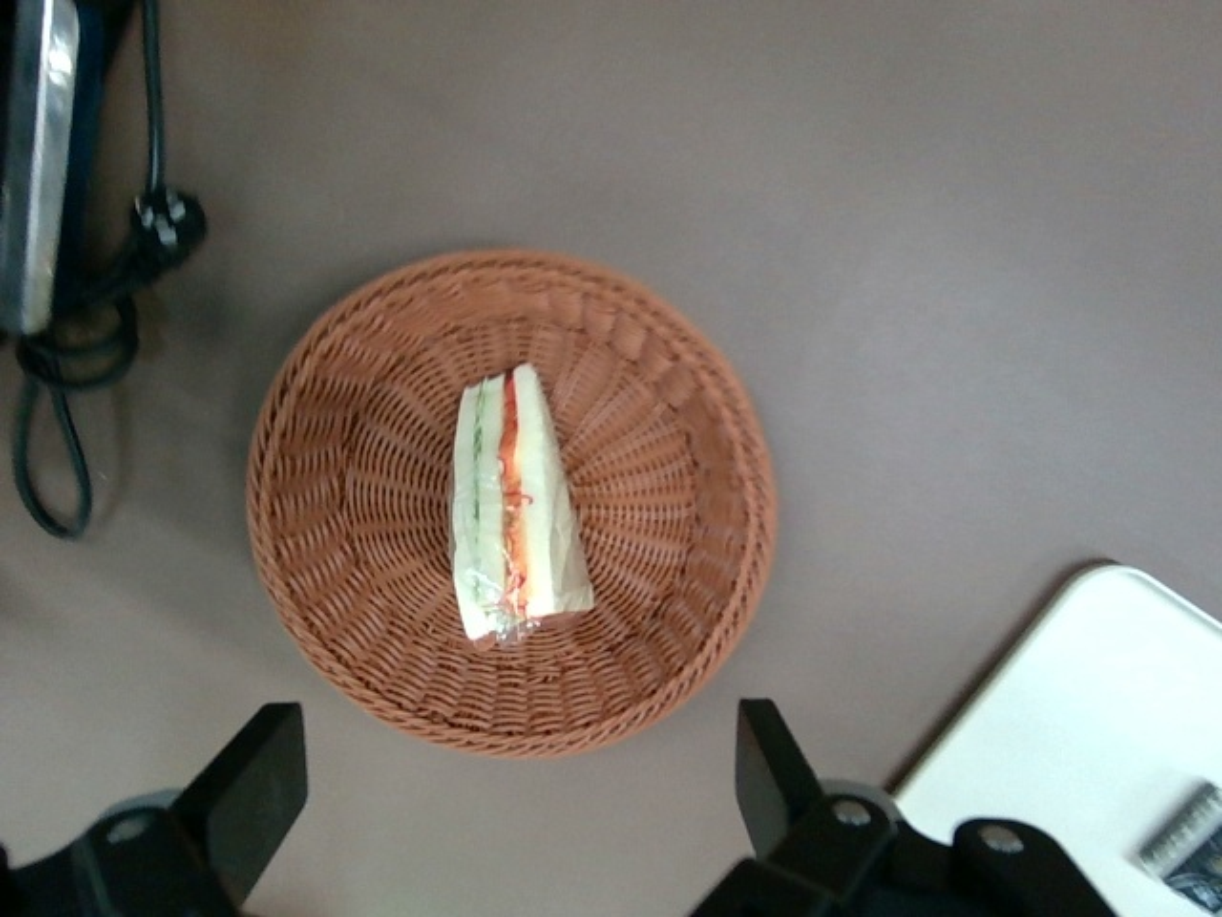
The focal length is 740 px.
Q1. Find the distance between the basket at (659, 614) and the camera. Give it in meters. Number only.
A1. 0.464

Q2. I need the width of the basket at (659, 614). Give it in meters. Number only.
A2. 0.291

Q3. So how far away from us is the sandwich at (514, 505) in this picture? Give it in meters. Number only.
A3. 0.367

